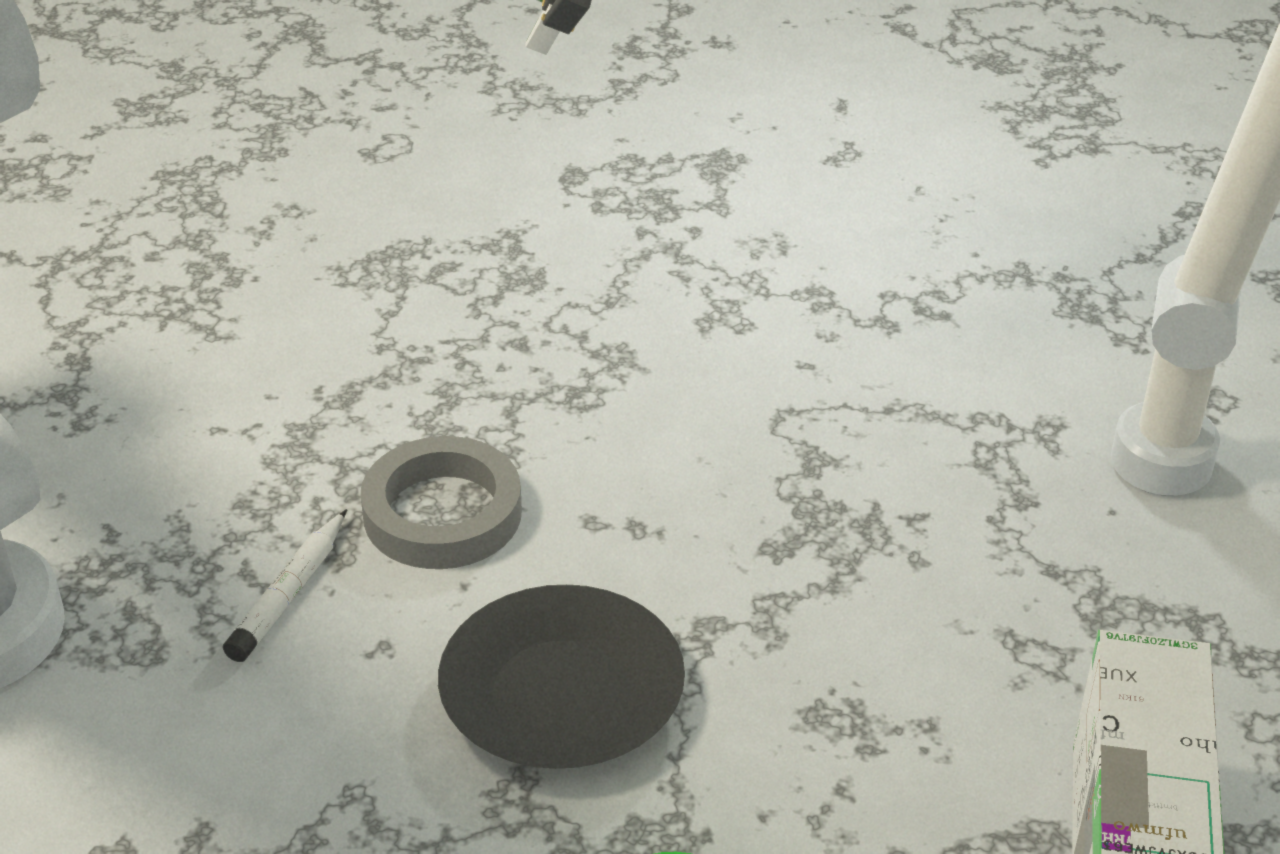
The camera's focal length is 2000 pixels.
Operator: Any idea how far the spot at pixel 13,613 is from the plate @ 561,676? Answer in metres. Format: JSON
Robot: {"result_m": 0.35}
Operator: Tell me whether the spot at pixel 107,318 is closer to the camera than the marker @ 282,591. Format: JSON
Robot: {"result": false}
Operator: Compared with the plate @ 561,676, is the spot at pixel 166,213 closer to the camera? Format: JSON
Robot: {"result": false}
